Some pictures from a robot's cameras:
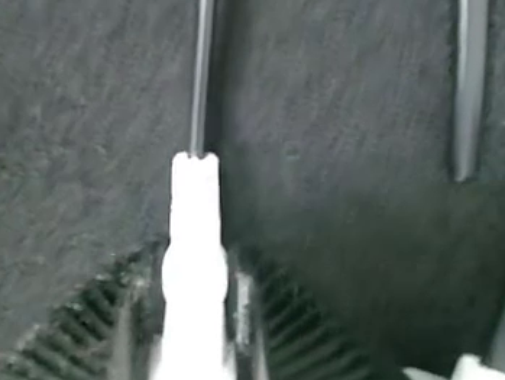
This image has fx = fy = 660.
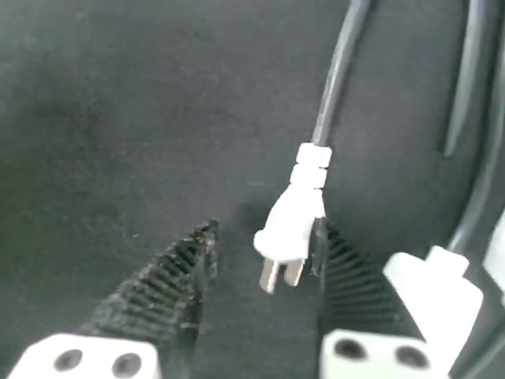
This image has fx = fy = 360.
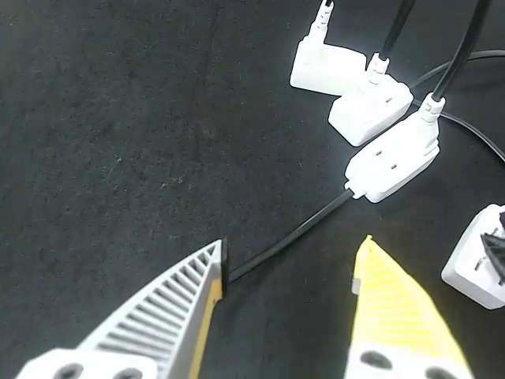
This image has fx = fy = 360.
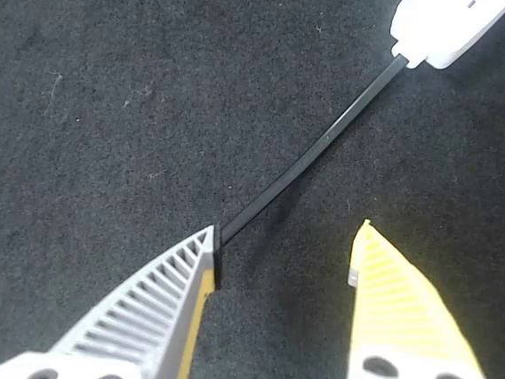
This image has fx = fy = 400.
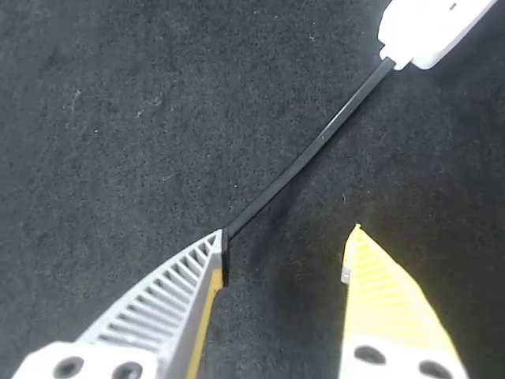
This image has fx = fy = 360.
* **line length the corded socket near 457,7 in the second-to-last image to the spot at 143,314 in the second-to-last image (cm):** 14.1
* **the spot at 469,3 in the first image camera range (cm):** 10.1
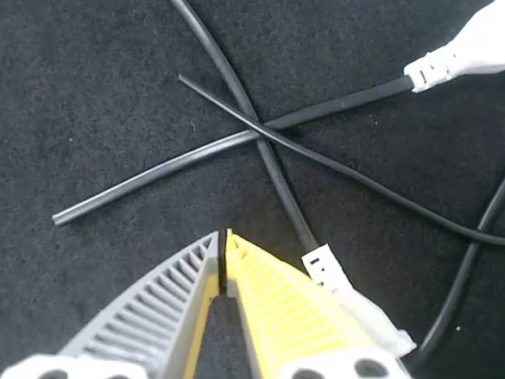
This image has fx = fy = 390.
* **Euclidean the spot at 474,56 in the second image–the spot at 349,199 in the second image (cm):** 5.7
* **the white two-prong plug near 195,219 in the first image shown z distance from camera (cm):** 11.2
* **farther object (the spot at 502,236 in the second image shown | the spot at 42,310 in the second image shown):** spot at 42,310 in the second image shown
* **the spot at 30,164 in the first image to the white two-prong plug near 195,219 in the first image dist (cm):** 3.0
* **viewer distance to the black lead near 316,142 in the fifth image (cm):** 15.2
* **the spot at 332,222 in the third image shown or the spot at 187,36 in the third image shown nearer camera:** spot at 332,222 in the third image shown
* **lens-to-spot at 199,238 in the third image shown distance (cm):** 20.6
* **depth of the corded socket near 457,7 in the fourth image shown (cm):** 14.1
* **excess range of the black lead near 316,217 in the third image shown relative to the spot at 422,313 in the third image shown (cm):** 12.4
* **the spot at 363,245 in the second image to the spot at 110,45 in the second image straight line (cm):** 10.9
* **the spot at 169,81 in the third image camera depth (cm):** 25.8
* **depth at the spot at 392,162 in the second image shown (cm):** 12.0
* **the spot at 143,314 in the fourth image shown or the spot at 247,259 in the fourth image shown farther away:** spot at 247,259 in the fourth image shown
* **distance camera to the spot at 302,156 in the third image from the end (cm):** 15.9
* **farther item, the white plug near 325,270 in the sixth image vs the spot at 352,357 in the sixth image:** white plug near 325,270 in the sixth image
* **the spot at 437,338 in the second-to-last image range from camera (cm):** 7.5
